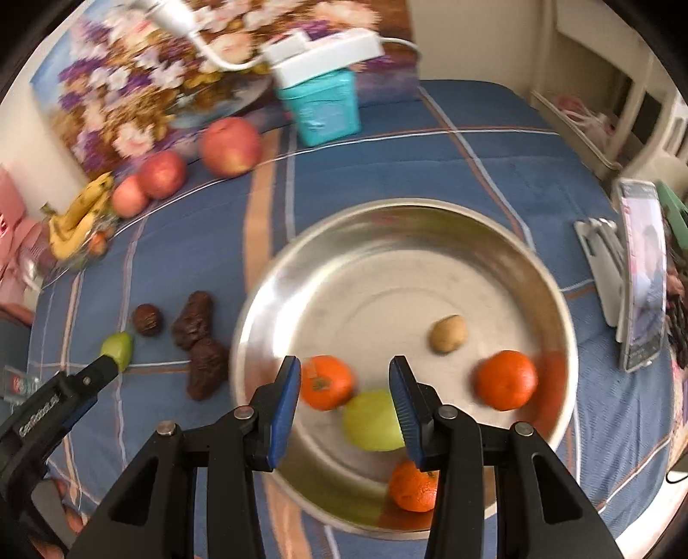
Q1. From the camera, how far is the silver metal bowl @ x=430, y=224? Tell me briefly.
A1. 7.3 inches from the camera.

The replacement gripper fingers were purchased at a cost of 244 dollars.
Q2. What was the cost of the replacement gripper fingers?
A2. 244 dollars

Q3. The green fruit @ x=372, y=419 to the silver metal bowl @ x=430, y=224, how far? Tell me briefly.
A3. Close to 5.5 inches.

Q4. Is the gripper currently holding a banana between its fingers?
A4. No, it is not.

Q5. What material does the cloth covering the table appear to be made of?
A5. Woven fabric

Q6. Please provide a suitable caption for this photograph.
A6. A black gripper is positioned above a table set with an assortment of fruit.

